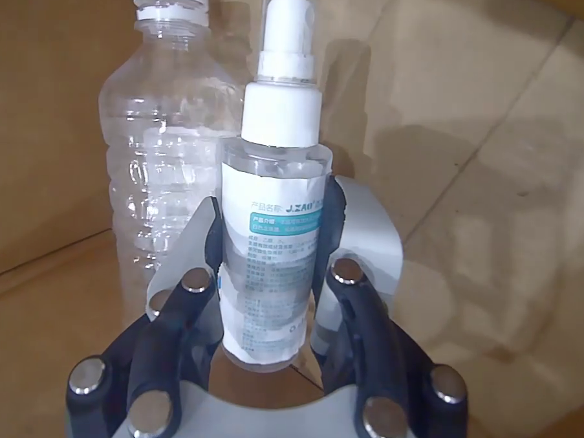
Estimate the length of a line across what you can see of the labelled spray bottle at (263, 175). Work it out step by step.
Real span ≈ 3.5 cm
Edge pixels: (221, 169), (324, 185)
Apparent span = √((324 - 221)² + (185 - 169)²) = 104 px
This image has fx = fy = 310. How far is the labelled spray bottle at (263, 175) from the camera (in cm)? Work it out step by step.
Distance = focal length × real span / apparent span = 310 × 3.5 / 104 = 10.4 cm
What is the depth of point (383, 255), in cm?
9.2
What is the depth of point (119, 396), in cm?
6.8
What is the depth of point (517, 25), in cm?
10.3
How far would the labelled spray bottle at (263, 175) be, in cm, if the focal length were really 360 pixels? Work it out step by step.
Distance = focal length × real span / apparent span = 360 × 3.5 / 104 = 12.1 cm
